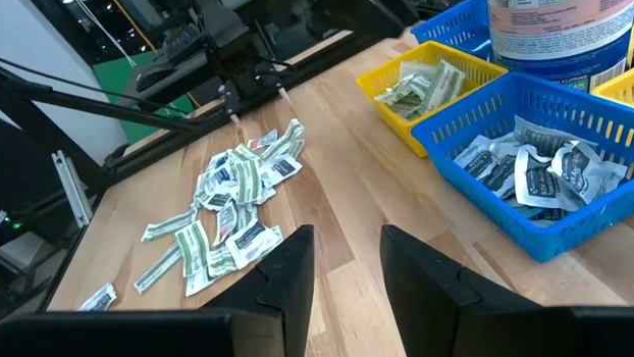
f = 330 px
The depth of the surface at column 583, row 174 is 22.6cm.
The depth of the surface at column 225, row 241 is 38.2cm.
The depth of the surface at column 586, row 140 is 25.0cm.
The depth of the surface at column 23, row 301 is 236.5cm.
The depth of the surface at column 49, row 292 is 47.2cm.
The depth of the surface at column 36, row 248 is 277.0cm.
